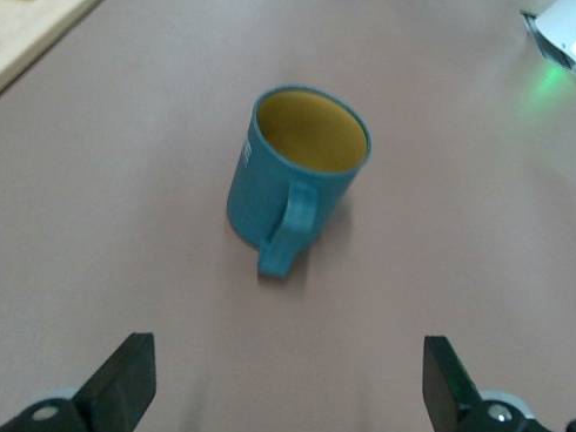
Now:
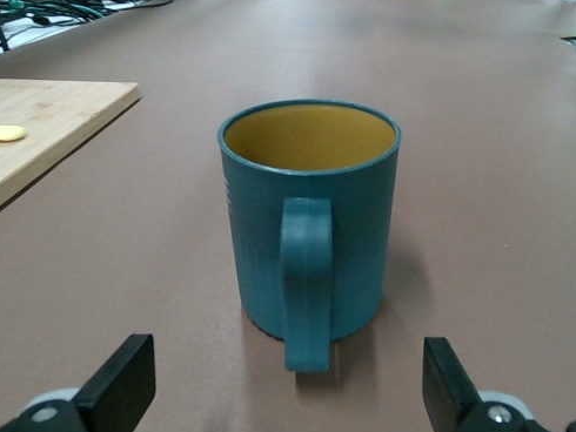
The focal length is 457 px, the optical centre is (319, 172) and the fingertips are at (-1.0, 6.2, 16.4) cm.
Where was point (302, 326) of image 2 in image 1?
[278, 252]
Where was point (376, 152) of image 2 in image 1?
[352, 160]
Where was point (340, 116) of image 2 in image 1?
[334, 113]
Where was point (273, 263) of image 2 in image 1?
[266, 210]
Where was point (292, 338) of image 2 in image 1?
[269, 256]
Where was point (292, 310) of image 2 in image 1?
[275, 244]
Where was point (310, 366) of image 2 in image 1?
[274, 273]
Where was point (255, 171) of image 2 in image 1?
[275, 159]
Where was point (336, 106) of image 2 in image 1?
[333, 102]
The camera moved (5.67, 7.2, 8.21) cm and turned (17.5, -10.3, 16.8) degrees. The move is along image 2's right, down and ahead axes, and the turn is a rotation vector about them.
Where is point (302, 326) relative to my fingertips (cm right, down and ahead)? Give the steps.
In image 1: (278, 252)
Lens distortion: small
Corrected for the turn = (278, 252) rotated by (-17.5, 10.3, -16.8) degrees = (410, 405)
Shift in x = 410 - 302 = 108 px
Pixels from centre = 410 - 319 = 91 px
Depth = (focal length · move right - pixels from centre · move ahead) / shift = (457 · 5.67 - 91 · 8.21) / 108 = (2591.19 - 747.11) / 108 = 1844.08 / 108 = 17.1 cm
Right of the camera = (x - centre x) · depth / focal length = (302 - 319) · 17.1 / 457 = -0.6 cm
Down from the camera = (y - centre y) · depth / focal length = (326 - 172) · 17.1 / 457 = 5.8 cm
Offset = (right, down, depth) - fingertips = (-0.6, 5.8, 17.1) - (-1.0, 6.2, 16.4) = (0.4, -0.4, 0.7) cm
Is that point where the fingertips would close? maybe
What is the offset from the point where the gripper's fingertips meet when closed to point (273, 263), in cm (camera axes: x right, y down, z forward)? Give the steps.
In image 1: (266, 210)
Lens distortion: small
Corrected for the turn = (266, 210) rotated by (-17.5, 10.3, -16.8) degrees = (383, 360)
Shift in x = 383 - 273 = 110 px
Pixels from centre = 383 - 319 = 64 px
Depth = (focal length · move right - pixels from centre · move ahead) / shift = (457 · 5.67 - 64 · 8.21) / 110 = (2591.19 - 525.44) / 110 = 2065.75 / 110 = 18.8 cm
Right of the camera = (x - centre x) · depth / focal length = (273 - 319) · 18.8 / 457 = -1.9 cm
Down from the camera = (y - centre y) · depth / focal length = (263 - 172) · 18.8 / 457 = 3.7 cm
Offset = (right, down, depth) - fingertips = (-1.9, 3.7, 18.8) - (-1.0, 6.2, 16.4) = (-0.9, -2.5, 2.4) cm
Is that point where the fingertips would close? no
